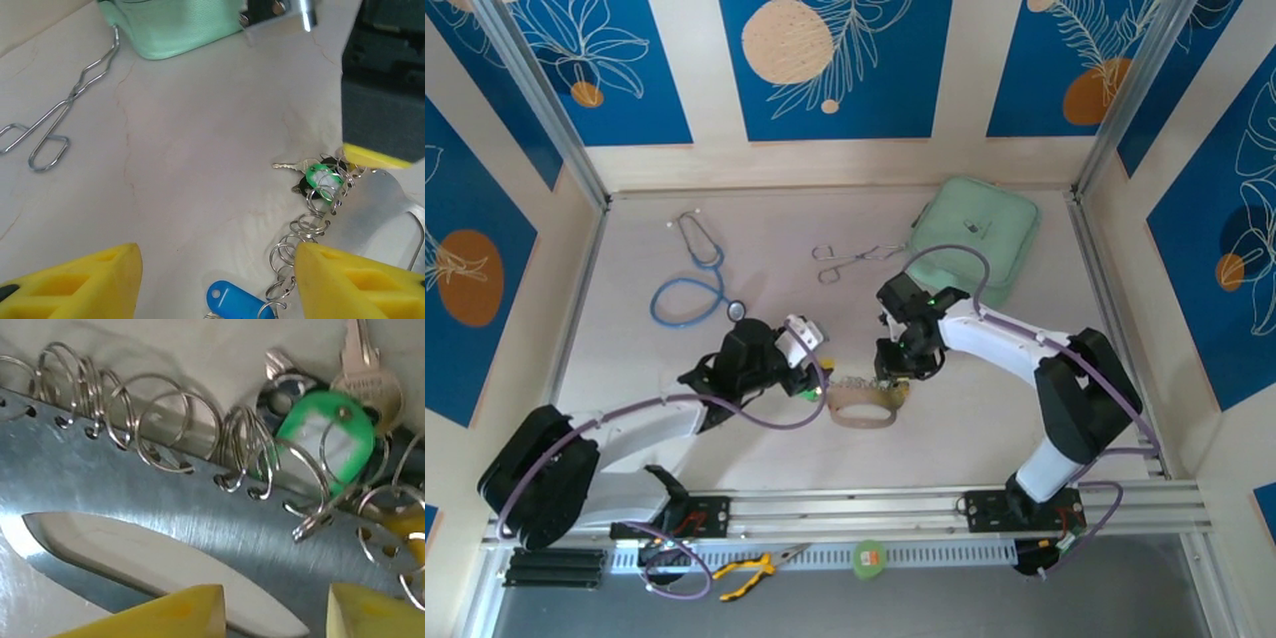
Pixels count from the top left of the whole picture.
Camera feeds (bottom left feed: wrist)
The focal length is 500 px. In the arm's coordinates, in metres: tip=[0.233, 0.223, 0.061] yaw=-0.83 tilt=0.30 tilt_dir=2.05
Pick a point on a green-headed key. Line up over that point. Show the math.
Green-headed key: pixel (330, 437)
Going straight down, the gripper lands at: (319, 505)
Gap right in the image ≈ 0.002 m
Gap up in the image ≈ 0.020 m
Image right, in the arm's axes = (cos(yaw), sin(yaw)) = (cos(-0.83), sin(-0.83)) = (0.675, -0.738)
Image up, in the arm's axes = (-sin(yaw), cos(yaw)) = (0.738, 0.675)
Move = gap right * image right + gap up * image up = 0.002 * (0.675, -0.738) + 0.020 * (0.738, 0.675) = (0.016, 0.012) m
Target = tip + move = (0.233, 0.223) + (0.016, 0.012) = (0.249, 0.235) m
Length of the move = sqrt(0.016^2 + 0.012^2) = 0.02000 m
Lined up to begin with (within 0.02 m)? 0.02000 >= 0.02, so no
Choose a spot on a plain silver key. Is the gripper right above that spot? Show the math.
Plain silver key: pixel (361, 367)
Going straight down, the gripper lands at: (319, 505)
Gap right in the image ≈ 0.007 m
Gap up in the image ≈ 0.036 m
Image right, in the arm's axes = (cos(yaw), sin(yaw)) = (cos(-0.83), sin(-0.83)) = (0.675, -0.738)
Image up, in the arm's axes = (-sin(yaw), cos(yaw)) = (0.738, 0.675)
Move = gap right * image right + gap up * image up = 0.007 * (0.675, -0.738) + 0.036 * (0.738, 0.675) = (0.031, 0.019) m
Target = tip + move = (0.233, 0.223) + (0.031, 0.019) = (0.264, 0.242) m
Length of the move = sqrt(0.031^2 + 0.019^2) = 0.036 m
Lined up (within 0.02 m)? 0.036 >= 0.02, so no
